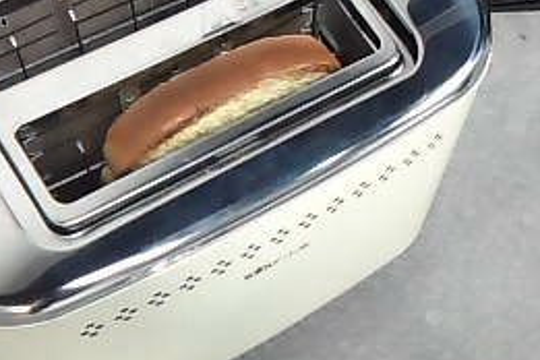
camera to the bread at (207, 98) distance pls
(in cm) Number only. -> 33.8
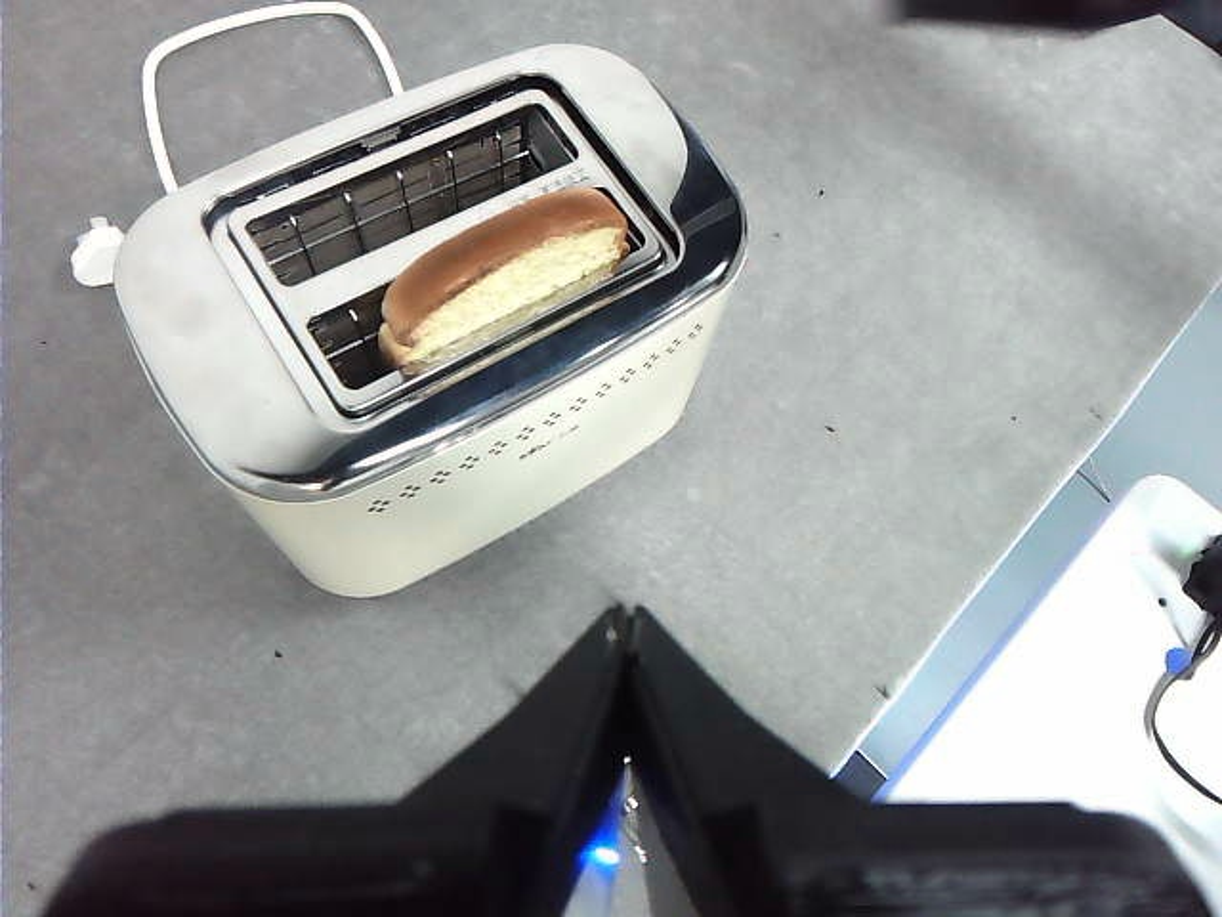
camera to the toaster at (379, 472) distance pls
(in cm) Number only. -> 32.6
